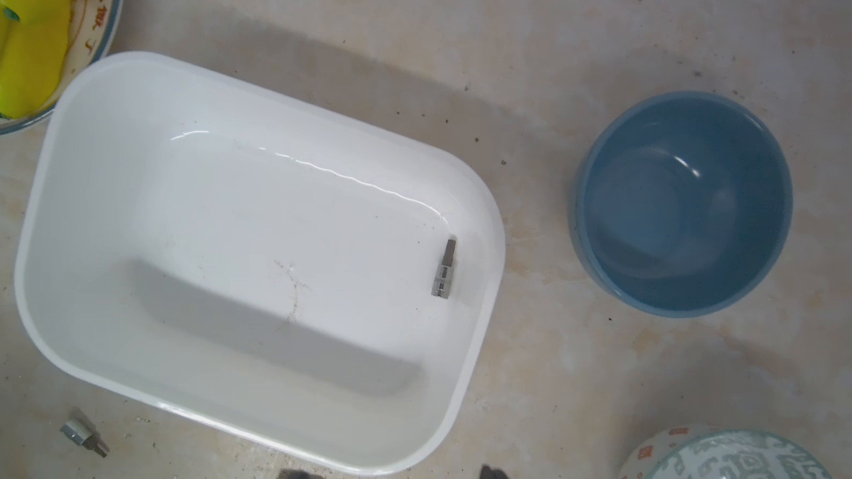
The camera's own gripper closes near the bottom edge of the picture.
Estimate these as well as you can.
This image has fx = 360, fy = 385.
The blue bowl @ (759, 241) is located 24 cm from the end effector's fingertips.
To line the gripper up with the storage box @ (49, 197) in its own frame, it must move 3 cm up.
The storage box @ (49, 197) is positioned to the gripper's left.
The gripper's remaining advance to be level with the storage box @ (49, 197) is 12 cm.
